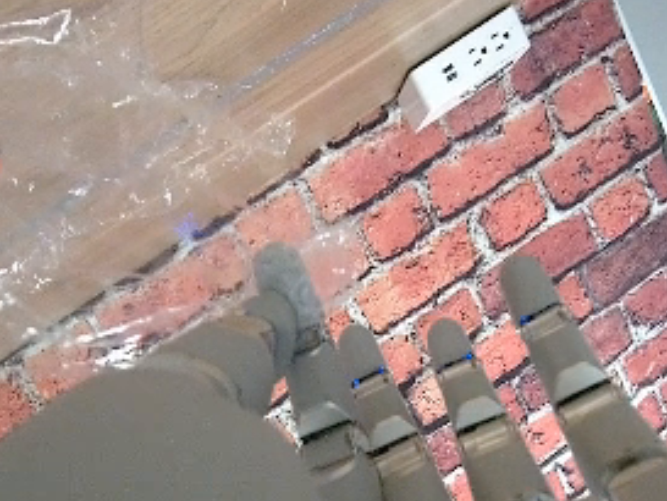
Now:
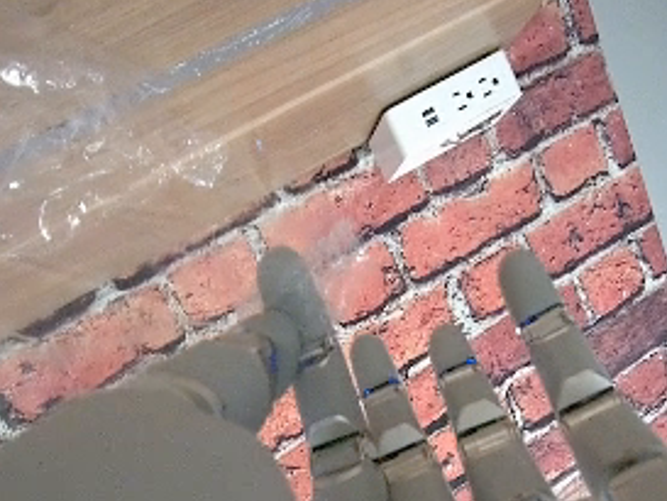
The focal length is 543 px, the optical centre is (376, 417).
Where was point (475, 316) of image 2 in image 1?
[494, 247]
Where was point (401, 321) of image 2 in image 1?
[431, 255]
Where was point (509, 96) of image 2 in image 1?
[519, 47]
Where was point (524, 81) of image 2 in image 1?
[536, 27]
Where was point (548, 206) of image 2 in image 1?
[560, 143]
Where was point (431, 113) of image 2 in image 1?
[450, 70]
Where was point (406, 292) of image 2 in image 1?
[434, 229]
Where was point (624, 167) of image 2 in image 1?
[631, 100]
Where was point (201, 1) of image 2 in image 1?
[281, 25]
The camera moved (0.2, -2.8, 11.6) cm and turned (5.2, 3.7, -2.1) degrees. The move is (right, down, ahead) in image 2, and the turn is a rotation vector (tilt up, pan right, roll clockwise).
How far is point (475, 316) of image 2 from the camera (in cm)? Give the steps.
Same point in image 1: (494, 247)
Lens distortion: small, but non-square pixels can throw off triangulation
Depth by eye ≈ 62.1 cm
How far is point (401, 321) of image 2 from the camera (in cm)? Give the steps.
Same point in image 1: (431, 255)
Lens distortion: small, but non-square pixels can throw off triangulation
Depth by eye ≈ 59.9 cm
